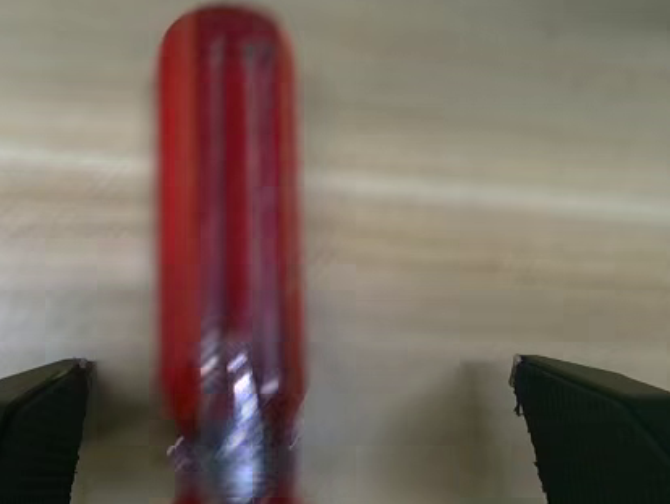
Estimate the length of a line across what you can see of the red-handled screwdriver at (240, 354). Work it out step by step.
True size ~ 2.1 cm
Opposite edges: (161, 355), (304, 354)
Apparent size = sqrt((304 - 161)**2 + (355 - 354)**2) = 143 px
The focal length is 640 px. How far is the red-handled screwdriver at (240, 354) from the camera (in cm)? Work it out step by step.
Distance = focal length * true size / apparent size = 640 * 2.1 / 143 = 9.4 cm
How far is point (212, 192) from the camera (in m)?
0.10
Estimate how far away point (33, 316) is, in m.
0.10
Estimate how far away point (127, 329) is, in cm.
10.3
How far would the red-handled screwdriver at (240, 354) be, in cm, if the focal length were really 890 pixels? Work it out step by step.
Distance = focal length * true size / apparent size = 890 * 2.1 / 143 = 13.1 cm
